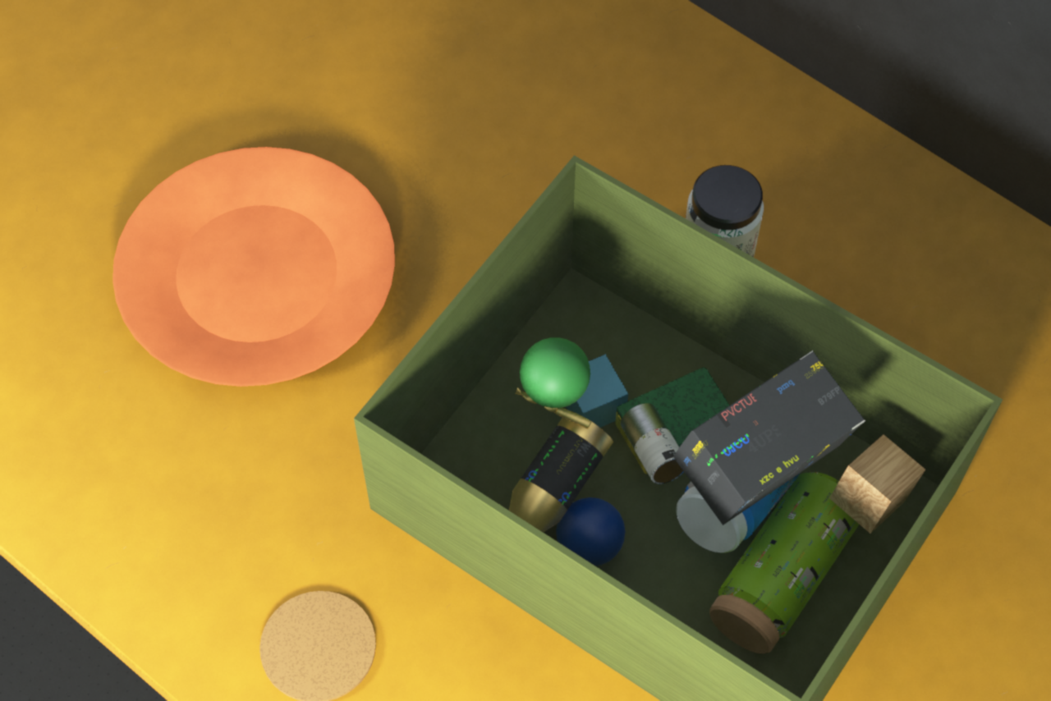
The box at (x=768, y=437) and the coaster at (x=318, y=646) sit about 0.4 metres from each other.
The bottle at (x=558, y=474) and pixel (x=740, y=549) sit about 0.2 metres from each other.
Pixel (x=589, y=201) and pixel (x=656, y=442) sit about 0.2 metres from each other.
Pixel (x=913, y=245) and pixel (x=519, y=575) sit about 0.5 metres from each other.
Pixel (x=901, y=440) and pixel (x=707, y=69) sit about 0.4 metres from each other.
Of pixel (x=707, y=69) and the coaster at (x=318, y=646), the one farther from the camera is pixel (x=707, y=69).
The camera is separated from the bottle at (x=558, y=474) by 1.5 metres.
